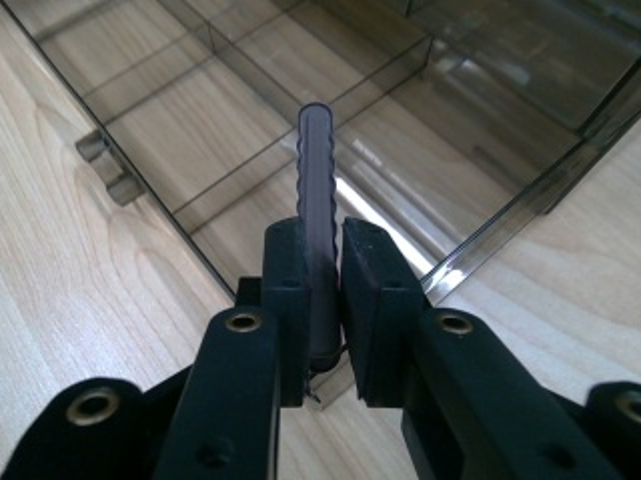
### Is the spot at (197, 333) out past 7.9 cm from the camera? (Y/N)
Y

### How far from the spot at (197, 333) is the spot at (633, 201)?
16.8 cm

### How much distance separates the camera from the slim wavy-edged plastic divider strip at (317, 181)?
11.0 cm

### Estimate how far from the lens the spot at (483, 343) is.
6.7 cm

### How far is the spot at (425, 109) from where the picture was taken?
19.0 cm

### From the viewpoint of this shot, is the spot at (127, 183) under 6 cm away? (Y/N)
N

